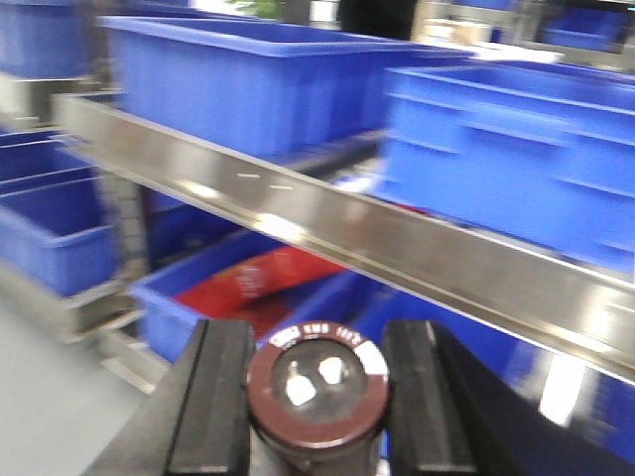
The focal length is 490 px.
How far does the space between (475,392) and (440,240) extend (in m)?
0.50

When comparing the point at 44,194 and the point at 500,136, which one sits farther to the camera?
the point at 44,194

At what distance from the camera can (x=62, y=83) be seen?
123.2 centimetres

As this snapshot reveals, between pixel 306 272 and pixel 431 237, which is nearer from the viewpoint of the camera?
pixel 431 237

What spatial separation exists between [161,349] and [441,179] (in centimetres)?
84.8

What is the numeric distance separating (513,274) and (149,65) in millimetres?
615

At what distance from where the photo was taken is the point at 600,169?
0.49 m

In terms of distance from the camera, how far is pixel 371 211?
23.80 inches

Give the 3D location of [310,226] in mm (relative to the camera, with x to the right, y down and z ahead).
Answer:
(-12, 5, 664)

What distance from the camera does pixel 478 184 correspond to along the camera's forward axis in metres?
0.57

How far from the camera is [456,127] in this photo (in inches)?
21.89

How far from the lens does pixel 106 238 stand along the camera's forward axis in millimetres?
1298

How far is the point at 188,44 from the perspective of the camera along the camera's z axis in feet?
2.29

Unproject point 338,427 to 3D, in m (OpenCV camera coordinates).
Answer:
(0.003, 0.035, 0.084)

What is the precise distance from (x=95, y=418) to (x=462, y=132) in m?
1.16

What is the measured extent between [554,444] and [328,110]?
760 millimetres

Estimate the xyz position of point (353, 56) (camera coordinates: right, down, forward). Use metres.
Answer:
(0.056, -0.269, 0.788)

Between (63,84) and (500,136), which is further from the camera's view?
(63,84)

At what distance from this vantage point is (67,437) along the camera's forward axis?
1.20 metres

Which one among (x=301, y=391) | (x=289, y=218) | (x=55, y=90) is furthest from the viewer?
(x=55, y=90)

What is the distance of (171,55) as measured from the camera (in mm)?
735

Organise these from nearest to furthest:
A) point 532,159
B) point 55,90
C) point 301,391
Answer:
point 301,391 → point 532,159 → point 55,90

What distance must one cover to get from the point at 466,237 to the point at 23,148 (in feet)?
5.22
